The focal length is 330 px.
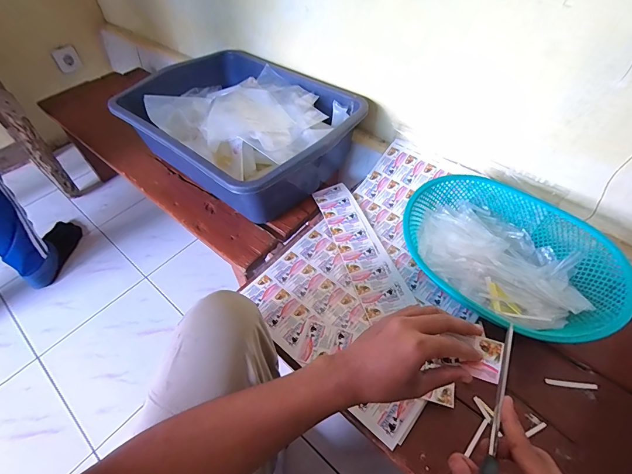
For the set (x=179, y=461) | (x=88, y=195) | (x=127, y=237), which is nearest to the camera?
(x=179, y=461)

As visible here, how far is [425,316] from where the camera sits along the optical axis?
34.8cm

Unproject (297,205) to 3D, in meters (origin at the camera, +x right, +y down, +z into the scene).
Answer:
(-0.039, -0.067, 0.702)

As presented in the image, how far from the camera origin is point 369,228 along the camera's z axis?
0.643 metres

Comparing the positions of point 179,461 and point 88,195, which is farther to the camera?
point 88,195

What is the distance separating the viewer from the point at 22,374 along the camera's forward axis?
79.8 cm

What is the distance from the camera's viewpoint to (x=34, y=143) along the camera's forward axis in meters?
0.979

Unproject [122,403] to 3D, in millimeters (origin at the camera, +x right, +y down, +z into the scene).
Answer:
(-448, 386, 762)

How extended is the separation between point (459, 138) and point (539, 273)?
28.3 cm

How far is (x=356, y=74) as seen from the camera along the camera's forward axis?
2.324 ft

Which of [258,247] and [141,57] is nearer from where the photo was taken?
[258,247]

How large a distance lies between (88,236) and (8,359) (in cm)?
40.3

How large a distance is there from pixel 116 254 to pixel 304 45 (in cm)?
81.6

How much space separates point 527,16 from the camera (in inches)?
18.41

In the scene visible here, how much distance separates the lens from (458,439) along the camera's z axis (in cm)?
42.7

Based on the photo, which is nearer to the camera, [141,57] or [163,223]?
[163,223]

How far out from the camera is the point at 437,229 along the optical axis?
1.776 ft

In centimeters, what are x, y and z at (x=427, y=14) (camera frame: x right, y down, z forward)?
(19.1, -38.1, 56.5)

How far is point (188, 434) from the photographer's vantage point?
0.310 metres

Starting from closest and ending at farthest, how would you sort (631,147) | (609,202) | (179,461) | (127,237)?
(179,461) → (631,147) → (609,202) → (127,237)

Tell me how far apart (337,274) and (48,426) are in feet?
2.432

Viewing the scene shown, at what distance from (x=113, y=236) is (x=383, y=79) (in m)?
0.948

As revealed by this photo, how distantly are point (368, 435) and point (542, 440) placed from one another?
0.222 meters
